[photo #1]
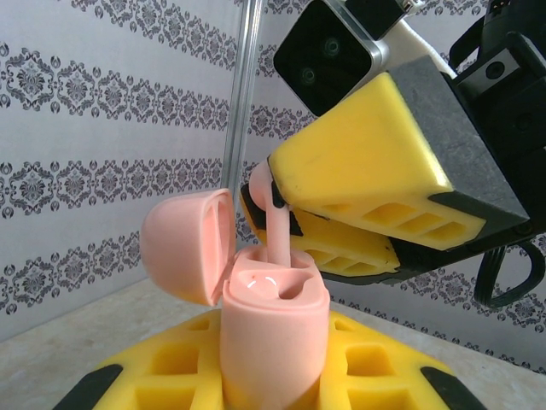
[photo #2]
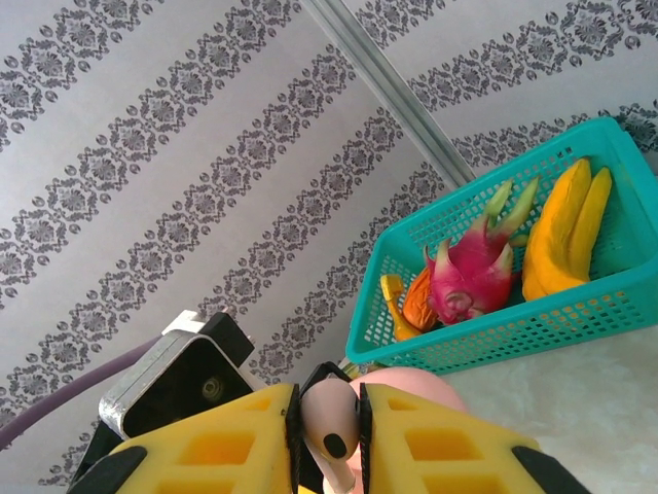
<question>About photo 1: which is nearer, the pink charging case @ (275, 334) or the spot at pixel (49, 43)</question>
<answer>The pink charging case @ (275, 334).</answer>
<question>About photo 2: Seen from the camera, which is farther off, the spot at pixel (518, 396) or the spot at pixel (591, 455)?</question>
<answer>The spot at pixel (518, 396).</answer>
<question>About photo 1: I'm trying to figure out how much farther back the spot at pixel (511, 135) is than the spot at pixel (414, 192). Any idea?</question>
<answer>0.034 m.</answer>
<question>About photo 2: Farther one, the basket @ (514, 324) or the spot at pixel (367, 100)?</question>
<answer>The spot at pixel (367, 100).</answer>
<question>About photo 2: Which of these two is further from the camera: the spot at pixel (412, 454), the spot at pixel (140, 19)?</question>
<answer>The spot at pixel (140, 19).</answer>
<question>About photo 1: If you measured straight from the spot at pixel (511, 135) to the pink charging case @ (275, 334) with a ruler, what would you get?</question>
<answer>0.106 m.</answer>
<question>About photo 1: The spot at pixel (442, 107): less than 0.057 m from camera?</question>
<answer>No.</answer>
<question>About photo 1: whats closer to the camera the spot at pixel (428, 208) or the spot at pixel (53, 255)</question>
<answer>The spot at pixel (428, 208).</answer>
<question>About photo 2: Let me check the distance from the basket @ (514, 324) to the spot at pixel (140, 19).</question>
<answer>0.626 m.</answer>
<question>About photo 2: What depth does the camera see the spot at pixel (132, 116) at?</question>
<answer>0.580 m.</answer>
